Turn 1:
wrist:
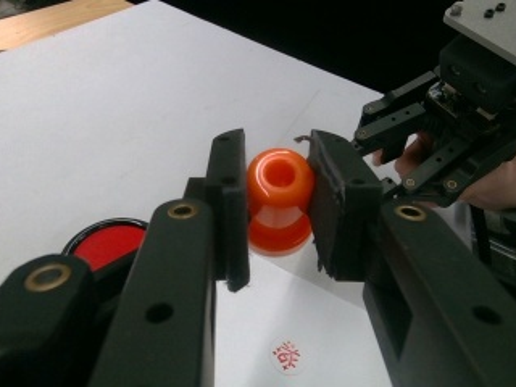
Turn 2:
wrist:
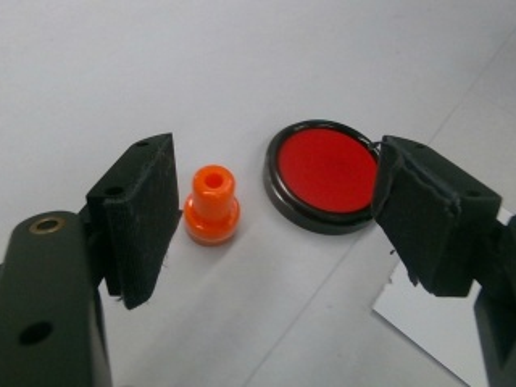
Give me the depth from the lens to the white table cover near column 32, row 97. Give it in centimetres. About 19.6 cm
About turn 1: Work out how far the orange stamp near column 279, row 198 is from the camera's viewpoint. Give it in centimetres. About 9.9 cm
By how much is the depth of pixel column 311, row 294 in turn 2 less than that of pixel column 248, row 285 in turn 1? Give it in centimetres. 7.7 cm
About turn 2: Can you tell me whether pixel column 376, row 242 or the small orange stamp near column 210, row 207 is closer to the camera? The small orange stamp near column 210, row 207
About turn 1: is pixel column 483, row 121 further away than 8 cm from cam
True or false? True
